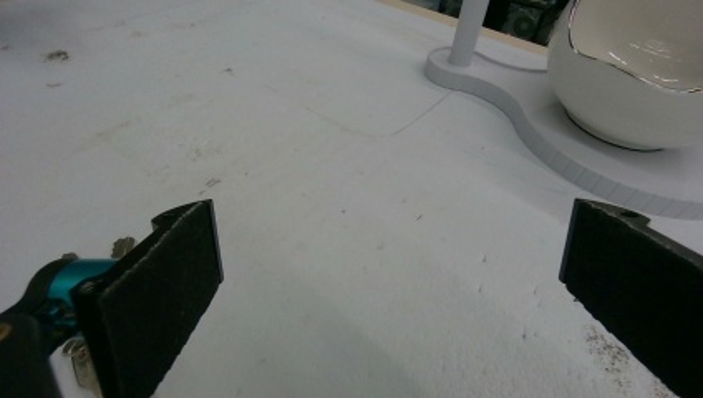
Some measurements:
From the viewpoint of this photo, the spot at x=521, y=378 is 15.2 centimetres away.
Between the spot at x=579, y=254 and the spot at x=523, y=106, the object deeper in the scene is the spot at x=523, y=106.
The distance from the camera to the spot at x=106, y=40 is 35.4 centimetres.
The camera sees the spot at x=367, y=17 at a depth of 42.7 centimetres.
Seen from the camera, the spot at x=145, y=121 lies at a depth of 26.3 centimetres.
